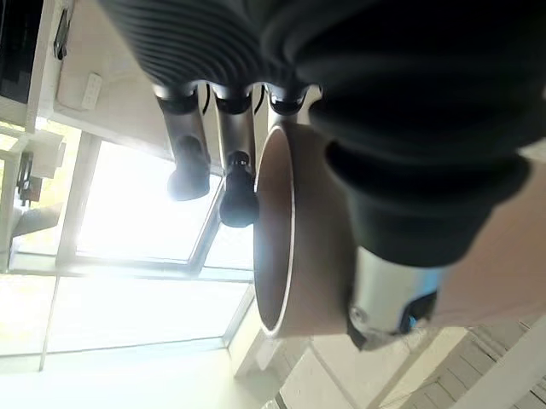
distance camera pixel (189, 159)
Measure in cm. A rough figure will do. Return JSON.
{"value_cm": 12}
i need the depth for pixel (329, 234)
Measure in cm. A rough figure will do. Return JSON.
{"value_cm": 9}
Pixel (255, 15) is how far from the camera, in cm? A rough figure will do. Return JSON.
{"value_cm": 6}
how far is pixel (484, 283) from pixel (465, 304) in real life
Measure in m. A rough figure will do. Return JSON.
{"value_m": 0.01}
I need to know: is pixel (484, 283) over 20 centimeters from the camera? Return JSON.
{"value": false}
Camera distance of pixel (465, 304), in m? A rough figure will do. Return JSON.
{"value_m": 0.10}
